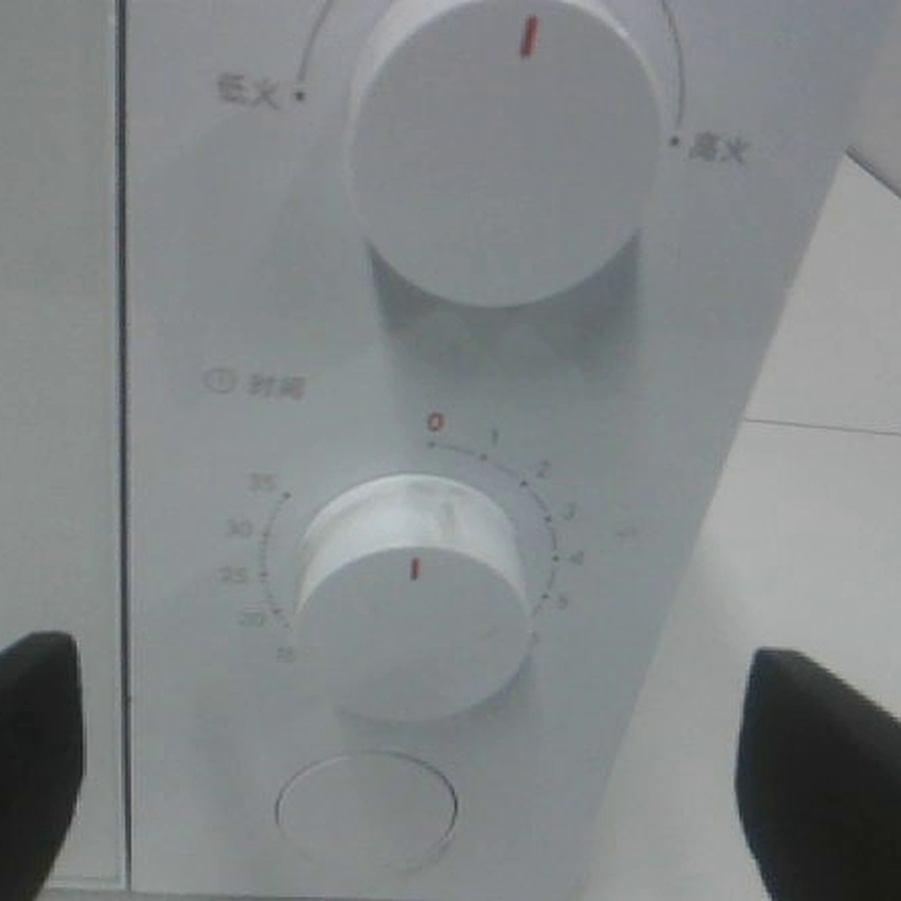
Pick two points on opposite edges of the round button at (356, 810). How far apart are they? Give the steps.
Real span ≈ 3.4 cm
Edge pixels: (278, 805), (455, 818)
Span in pixels = √((455 − 278)² + (818 − 805)²) = 177 px
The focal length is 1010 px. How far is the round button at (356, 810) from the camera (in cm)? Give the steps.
Depth = focal length × real span ÷ span in pixels = 1010 × 3.4 ÷ 177 = 19.4 cm
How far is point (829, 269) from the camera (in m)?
0.64
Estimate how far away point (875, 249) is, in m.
0.68
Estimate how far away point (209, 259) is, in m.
0.14
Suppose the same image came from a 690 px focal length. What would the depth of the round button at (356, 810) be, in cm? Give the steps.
Depth = focal length × real span ÷ span in pixels = 690 × 3.4 ÷ 177 = 13.3 cm
